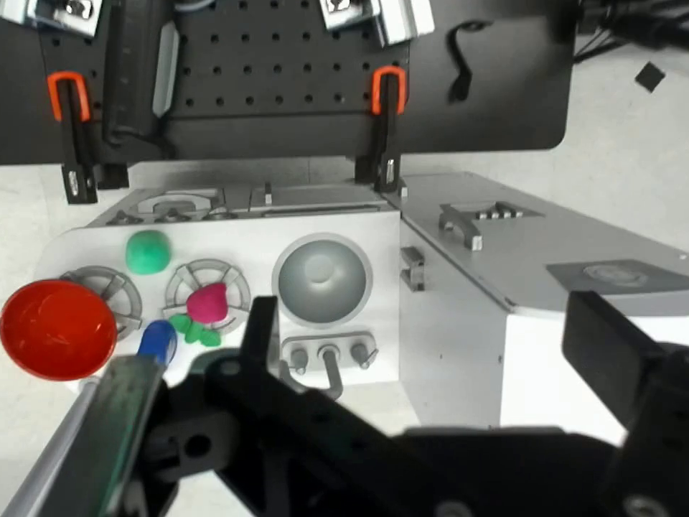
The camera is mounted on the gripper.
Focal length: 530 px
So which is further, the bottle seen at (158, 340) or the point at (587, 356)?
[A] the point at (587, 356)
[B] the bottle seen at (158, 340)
[B] the bottle seen at (158, 340)
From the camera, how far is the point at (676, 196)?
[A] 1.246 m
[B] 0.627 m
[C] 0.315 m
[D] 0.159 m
[A] 1.246 m
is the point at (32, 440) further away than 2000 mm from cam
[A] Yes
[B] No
[B] No
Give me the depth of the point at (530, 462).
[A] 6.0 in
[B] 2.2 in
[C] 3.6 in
[C] 3.6 in
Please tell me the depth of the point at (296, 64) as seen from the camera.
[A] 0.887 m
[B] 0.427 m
[B] 0.427 m
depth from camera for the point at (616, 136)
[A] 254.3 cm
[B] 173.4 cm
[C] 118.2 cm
[C] 118.2 cm
